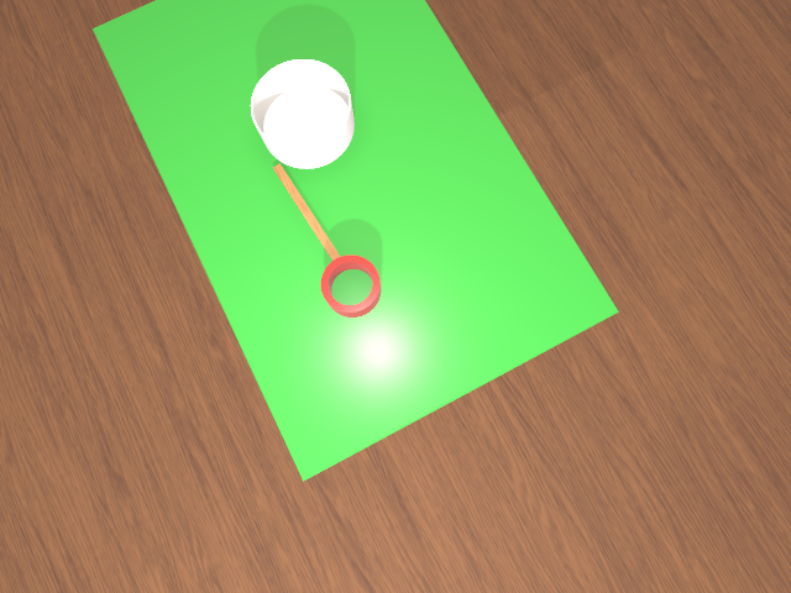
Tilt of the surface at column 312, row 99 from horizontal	0°
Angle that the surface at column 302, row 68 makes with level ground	89°
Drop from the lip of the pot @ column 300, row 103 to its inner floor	7.5 cm
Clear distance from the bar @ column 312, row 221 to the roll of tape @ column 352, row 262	1.0 cm
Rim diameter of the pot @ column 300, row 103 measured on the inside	17.1 cm
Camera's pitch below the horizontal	78°
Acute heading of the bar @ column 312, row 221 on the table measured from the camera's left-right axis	57°
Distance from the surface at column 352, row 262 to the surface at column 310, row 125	29.8 cm
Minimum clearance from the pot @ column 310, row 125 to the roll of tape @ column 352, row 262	19.3 cm
